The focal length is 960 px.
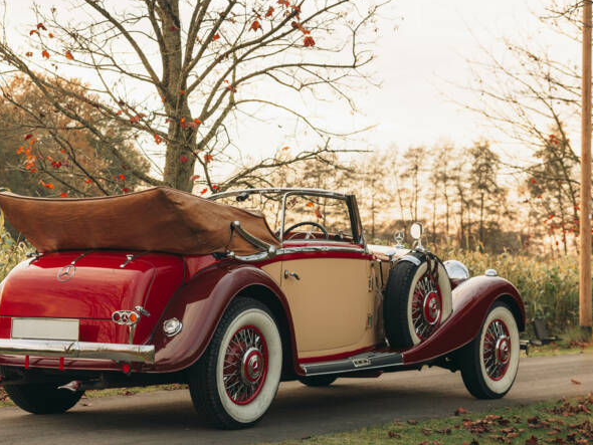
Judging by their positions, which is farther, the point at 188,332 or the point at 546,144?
the point at 546,144

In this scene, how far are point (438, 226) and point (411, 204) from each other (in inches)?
83.1

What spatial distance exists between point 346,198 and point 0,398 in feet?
12.6

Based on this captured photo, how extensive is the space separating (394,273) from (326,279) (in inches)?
36.4

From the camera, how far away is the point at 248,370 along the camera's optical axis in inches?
287

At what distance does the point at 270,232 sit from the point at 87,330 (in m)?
1.76

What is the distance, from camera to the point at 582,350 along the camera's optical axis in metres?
17.5

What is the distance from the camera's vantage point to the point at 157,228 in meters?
7.03

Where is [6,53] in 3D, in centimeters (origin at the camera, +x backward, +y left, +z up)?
(-1241, 381, 223)

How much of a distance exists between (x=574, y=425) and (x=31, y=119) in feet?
27.6

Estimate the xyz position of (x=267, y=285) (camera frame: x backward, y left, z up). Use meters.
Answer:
(-7.41, 0.22, -0.49)

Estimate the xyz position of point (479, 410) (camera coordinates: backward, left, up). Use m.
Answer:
(-8.86, -1.67, -1.72)

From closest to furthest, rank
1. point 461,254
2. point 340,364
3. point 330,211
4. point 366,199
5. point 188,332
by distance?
point 188,332
point 340,364
point 330,211
point 461,254
point 366,199

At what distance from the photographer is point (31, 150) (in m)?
12.5

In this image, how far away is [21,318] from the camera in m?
7.11

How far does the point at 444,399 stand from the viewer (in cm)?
971

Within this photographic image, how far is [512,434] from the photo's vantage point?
759 centimetres

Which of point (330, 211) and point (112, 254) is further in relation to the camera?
point (330, 211)

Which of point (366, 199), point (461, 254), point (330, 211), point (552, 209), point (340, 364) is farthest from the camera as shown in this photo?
point (366, 199)

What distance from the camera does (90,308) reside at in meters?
6.88

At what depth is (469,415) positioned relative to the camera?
8.46m

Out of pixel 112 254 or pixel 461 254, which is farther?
pixel 461 254

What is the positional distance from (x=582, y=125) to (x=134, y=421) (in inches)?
617
